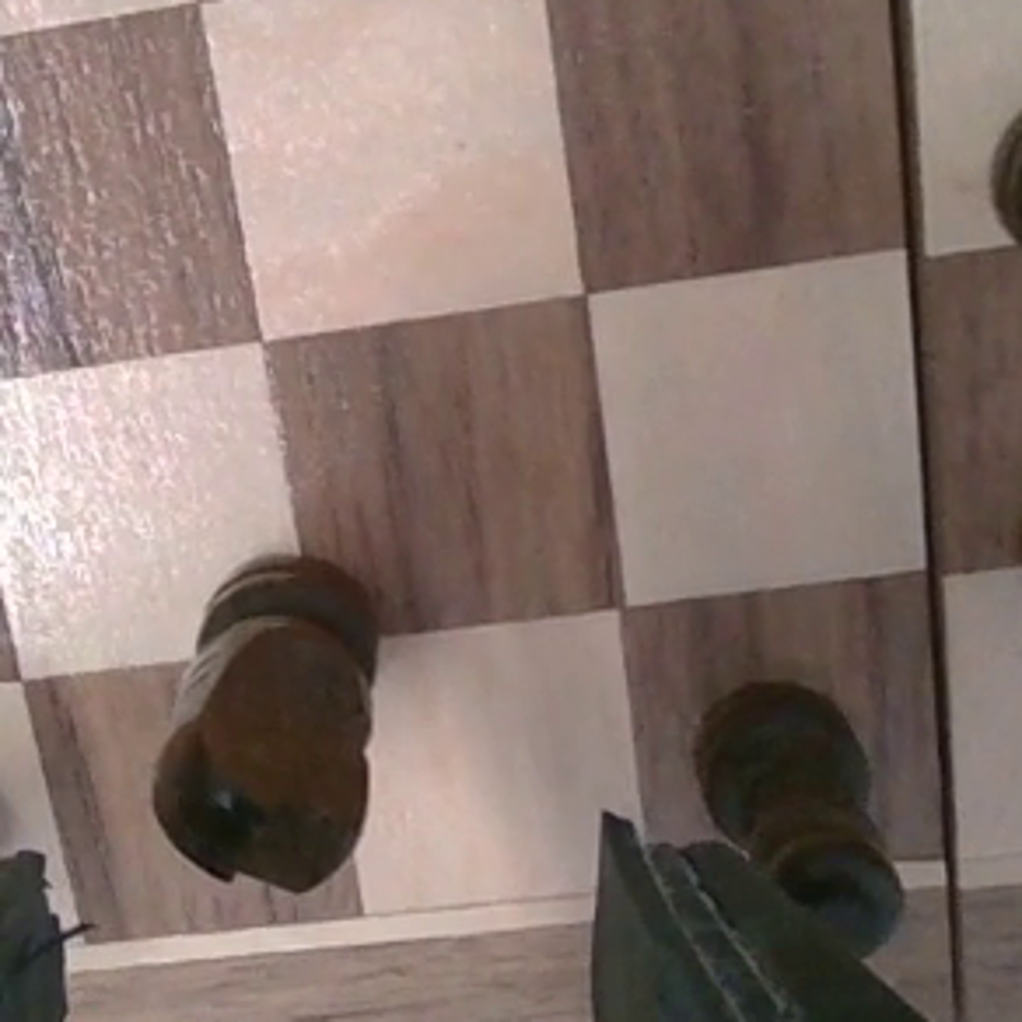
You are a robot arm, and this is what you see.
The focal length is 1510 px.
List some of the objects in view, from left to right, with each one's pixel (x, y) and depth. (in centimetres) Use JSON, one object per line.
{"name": "dark brown chess piece", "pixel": [260, 764], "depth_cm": 11.2}
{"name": "dark brown chess piece", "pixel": [782, 771], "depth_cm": 13.5}

